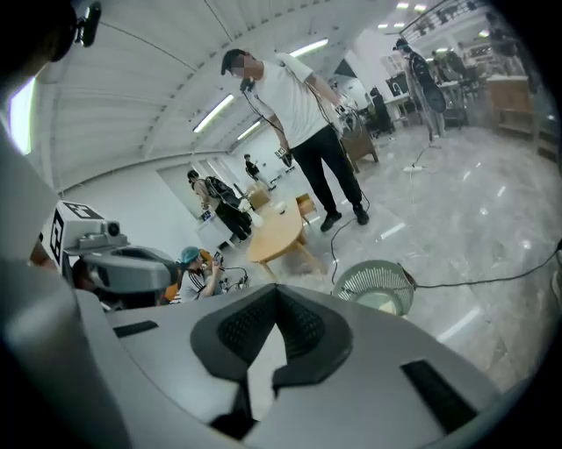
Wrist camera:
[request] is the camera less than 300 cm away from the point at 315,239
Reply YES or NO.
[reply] YES
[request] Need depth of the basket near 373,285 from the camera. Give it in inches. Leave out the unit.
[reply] 25.0
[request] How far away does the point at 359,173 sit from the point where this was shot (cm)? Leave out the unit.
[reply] 192.4
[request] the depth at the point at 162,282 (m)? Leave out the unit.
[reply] 0.096
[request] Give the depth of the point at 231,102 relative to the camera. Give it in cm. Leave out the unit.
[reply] 275.4
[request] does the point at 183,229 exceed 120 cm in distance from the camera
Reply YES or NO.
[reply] YES
